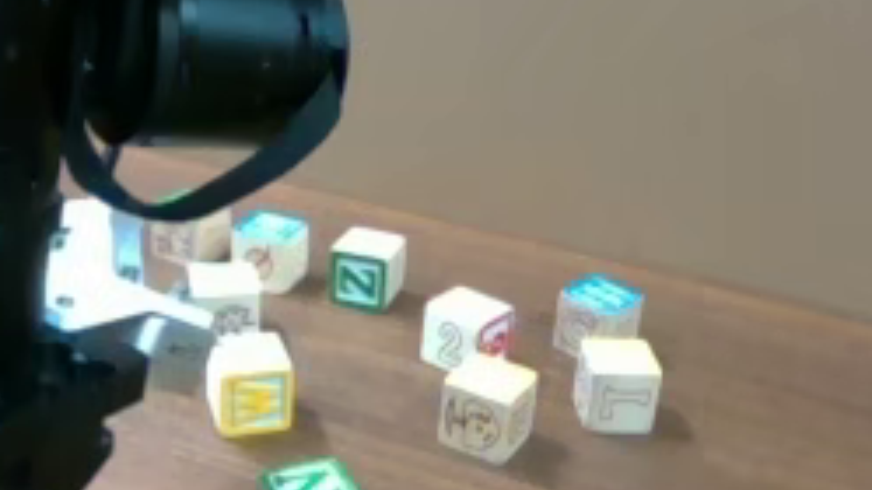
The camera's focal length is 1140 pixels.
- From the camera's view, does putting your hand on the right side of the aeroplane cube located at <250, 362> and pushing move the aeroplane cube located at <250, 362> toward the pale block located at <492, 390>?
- No
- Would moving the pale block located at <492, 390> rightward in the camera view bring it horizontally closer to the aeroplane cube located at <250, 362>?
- No
